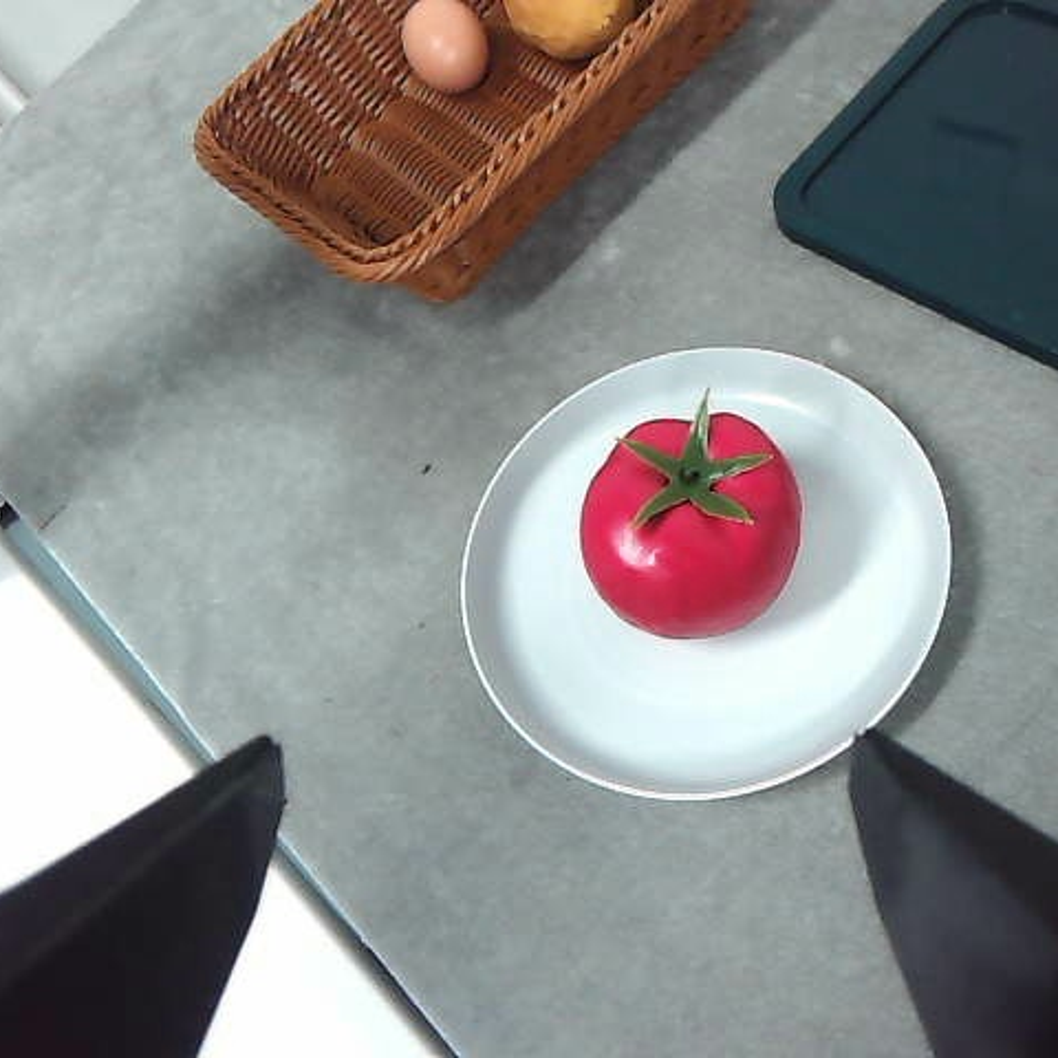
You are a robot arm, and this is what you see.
Would a sticker reading 'bigger of the pair' be misplaced if it went on the tomato at pixel x=693, y=508 rather than the white plate at pixel x=644, y=715?
Options: no | yes
yes
If a gripper is opened to exactly fit the white plate at pixel x=644, y=715 and then used on the tomato at pixel x=693, y=508, would the opening be too narrow or too wide?
Options: too wide | too narrow
too wide
